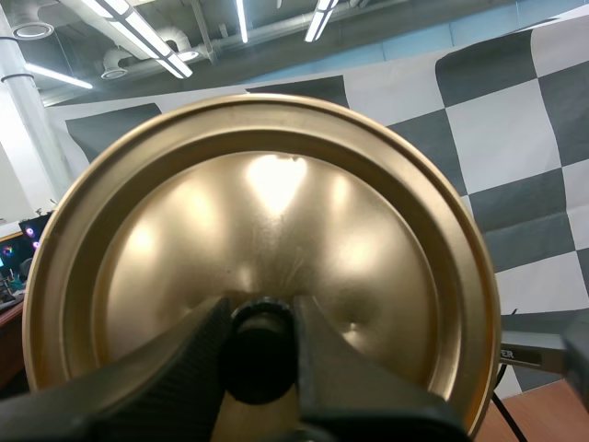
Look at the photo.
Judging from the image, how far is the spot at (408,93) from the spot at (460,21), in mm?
5901 millimetres

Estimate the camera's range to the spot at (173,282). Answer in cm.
14.5 centimetres

